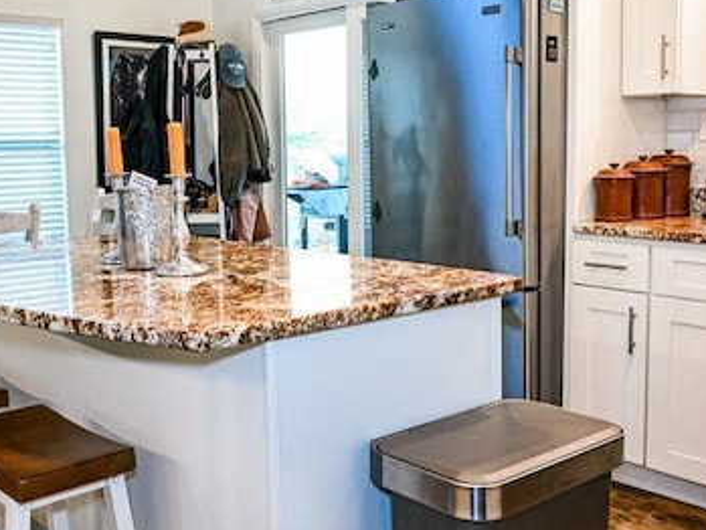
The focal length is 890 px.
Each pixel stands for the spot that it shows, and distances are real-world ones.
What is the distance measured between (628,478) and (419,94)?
158cm

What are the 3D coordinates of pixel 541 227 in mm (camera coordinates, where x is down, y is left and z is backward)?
(-133, -662, -3153)

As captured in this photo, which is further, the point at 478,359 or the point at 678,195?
the point at 678,195

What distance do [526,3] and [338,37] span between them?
1.88 meters

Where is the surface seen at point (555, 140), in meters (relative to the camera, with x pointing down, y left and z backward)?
(-0.44, -0.71, -3.15)

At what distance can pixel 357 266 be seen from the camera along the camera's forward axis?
6.92 feet

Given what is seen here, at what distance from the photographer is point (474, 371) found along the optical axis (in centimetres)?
193

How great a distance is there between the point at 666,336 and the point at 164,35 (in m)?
3.48

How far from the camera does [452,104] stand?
3.26m

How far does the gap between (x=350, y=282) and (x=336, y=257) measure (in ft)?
1.29

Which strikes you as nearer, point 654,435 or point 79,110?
point 654,435

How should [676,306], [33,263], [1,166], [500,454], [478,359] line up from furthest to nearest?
[1,166] > [676,306] > [33,263] > [478,359] > [500,454]

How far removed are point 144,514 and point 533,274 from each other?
5.62 feet

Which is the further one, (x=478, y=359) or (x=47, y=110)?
(x=47, y=110)

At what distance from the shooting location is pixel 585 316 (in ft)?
10.3

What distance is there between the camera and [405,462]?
5.22 feet

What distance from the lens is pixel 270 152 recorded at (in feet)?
16.5

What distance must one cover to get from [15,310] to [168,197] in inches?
21.1

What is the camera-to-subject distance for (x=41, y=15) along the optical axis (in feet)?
15.3

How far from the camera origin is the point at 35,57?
471cm

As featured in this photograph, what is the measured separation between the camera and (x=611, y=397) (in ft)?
10.2

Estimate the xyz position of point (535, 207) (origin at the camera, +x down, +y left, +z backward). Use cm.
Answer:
(-20, -64, -313)

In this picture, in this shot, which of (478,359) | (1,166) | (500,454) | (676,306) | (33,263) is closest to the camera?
(500,454)
